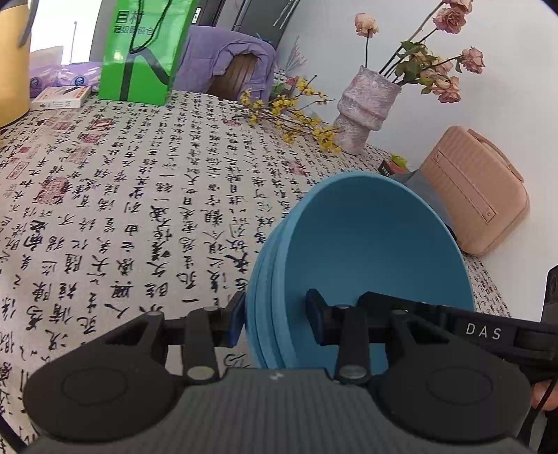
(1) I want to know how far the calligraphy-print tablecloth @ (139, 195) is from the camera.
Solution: 284 millimeters
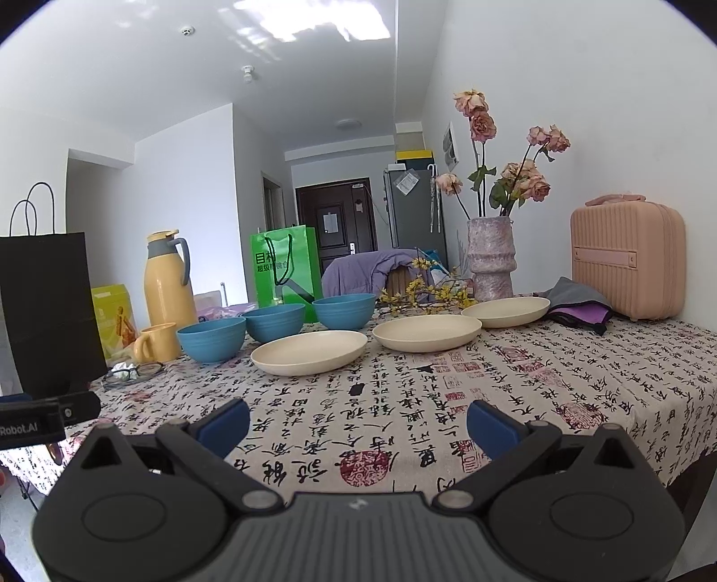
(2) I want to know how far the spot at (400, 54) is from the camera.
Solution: 2058 millimeters
